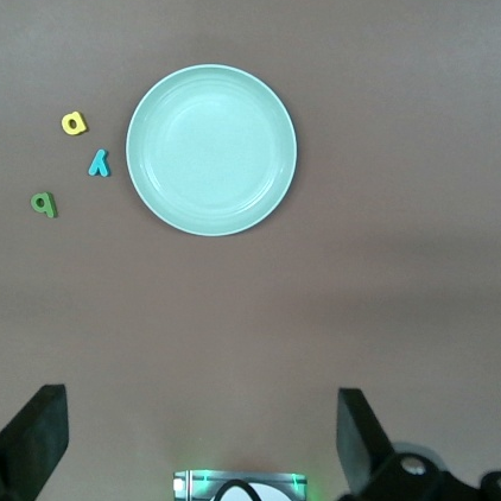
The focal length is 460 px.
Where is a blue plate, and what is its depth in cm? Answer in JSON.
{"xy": [211, 145], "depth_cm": 55.6}
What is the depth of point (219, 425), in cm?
65.4
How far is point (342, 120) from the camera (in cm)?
54.9
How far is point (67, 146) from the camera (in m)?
0.56
